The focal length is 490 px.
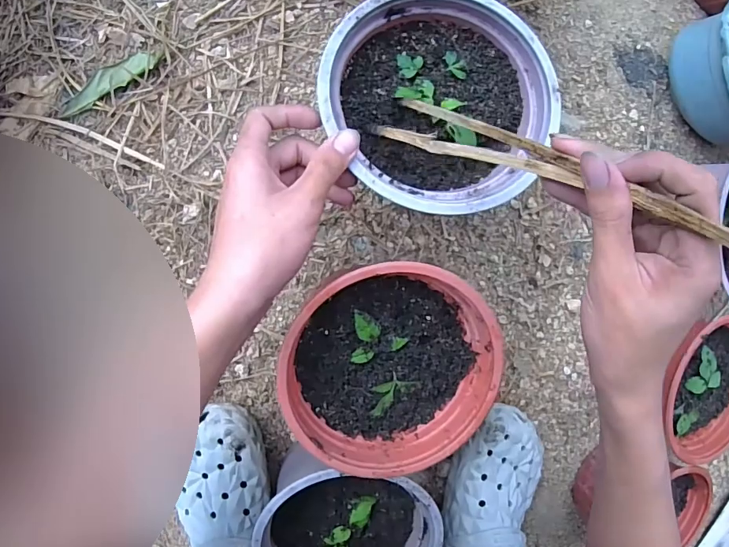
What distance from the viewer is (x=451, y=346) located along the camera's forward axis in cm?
40.3

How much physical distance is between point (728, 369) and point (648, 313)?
0.405 meters

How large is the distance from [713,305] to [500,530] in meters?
0.459

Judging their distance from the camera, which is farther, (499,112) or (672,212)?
(499,112)

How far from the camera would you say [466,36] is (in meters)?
0.352

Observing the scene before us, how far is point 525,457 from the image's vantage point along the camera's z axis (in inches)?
19.61

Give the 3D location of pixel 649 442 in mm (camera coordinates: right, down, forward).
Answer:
(174, 96, 246)

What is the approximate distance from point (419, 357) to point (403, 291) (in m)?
0.059

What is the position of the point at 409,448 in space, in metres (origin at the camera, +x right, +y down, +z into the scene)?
(0.039, 0.149, 0.396)

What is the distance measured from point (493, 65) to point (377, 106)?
0.099m

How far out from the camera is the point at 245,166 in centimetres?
29.5

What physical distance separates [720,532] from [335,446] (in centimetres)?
80.4

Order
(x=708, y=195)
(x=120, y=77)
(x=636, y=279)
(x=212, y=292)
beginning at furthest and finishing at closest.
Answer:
(x=120, y=77)
(x=212, y=292)
(x=636, y=279)
(x=708, y=195)

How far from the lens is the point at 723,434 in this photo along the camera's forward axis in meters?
0.460

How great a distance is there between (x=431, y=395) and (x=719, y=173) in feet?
1.214

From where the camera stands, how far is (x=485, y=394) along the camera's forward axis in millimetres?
384

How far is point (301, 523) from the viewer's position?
16.55 inches

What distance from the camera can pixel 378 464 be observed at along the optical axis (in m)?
0.377

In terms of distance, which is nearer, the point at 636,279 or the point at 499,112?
the point at 636,279

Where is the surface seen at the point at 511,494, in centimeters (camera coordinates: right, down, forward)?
(16.6, 24.5, 48.9)

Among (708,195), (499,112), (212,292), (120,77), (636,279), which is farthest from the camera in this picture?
(120,77)

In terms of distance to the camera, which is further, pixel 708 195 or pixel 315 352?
pixel 315 352

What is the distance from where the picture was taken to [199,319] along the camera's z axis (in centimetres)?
27.7
